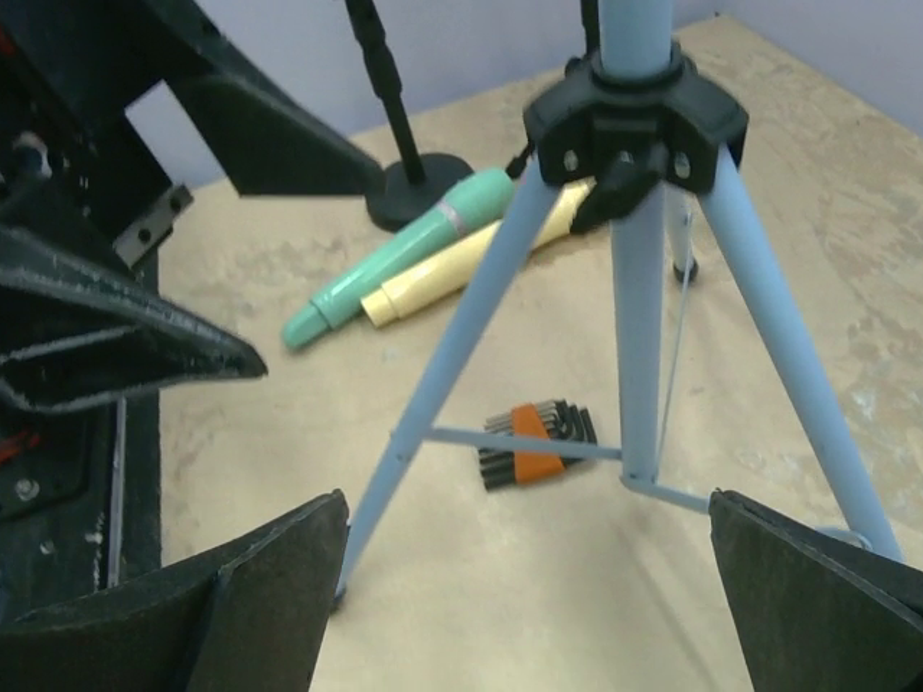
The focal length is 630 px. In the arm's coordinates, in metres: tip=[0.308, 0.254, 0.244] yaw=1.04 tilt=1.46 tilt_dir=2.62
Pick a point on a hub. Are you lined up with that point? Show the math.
Hub: at (630, 121)
Where the gripper would land if it went straight down: below the picture
Error right in the picture ≈ 0.034 m
Error up in the picture ≈ 0.086 m
Picture right, in the arm's axes = (cos(yaw), sin(yaw)) = (cos(1.04), sin(1.04)) = (0.506, 0.862)
Picture up, in the arm's axes = (-sin(yaw), cos(yaw)) = (-0.862, 0.506)
Move = error right * picture right + error up * picture up = 0.034 * (0.506, 0.862) + 0.086 * (-0.862, 0.506) = (-0.057, 0.073) m
New position = tip + move = (0.308, 0.254) + (-0.057, 0.073) = (0.251, 0.327) m
Length of the move = sqrt((-0.057)^2 + 0.073^2) = 0.093 m
Lined up (within 0.02 m)? 0.093 >= 0.02, so no
